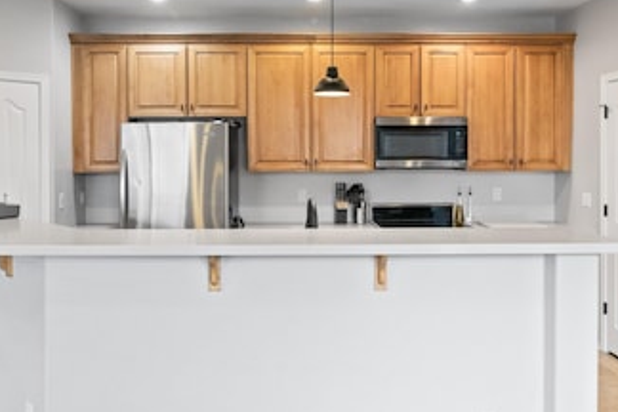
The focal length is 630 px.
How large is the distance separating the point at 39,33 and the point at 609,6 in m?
4.29

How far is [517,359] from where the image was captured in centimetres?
277

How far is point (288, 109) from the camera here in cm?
519

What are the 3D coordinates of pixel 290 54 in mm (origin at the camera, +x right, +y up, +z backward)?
(-154, 1271, -5156)

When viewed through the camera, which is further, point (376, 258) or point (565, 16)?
point (565, 16)

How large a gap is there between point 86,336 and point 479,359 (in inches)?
65.9

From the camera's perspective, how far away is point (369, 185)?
567 cm

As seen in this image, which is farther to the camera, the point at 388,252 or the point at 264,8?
the point at 264,8

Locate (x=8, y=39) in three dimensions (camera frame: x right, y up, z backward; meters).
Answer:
(-2.18, 1.21, -4.40)

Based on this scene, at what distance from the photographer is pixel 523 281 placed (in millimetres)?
2724

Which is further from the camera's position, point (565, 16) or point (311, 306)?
point (565, 16)

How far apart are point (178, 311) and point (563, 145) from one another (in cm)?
388

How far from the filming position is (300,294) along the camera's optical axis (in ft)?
8.92

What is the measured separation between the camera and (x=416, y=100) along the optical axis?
5241 millimetres

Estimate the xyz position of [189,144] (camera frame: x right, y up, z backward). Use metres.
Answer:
(-0.93, 0.49, -4.81)

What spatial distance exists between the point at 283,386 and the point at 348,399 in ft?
0.93

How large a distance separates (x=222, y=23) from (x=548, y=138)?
117 inches

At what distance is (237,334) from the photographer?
2.72 m

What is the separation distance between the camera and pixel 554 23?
5.56 m

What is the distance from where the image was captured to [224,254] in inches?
101

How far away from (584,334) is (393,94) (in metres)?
2.98
